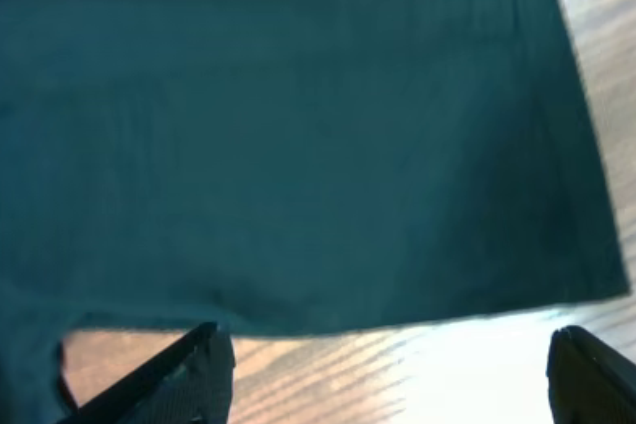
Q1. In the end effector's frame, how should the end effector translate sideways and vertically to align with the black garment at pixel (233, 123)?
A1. left: 87 millimeters and down: 31 millimeters

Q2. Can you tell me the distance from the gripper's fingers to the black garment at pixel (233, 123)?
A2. 222 millimeters

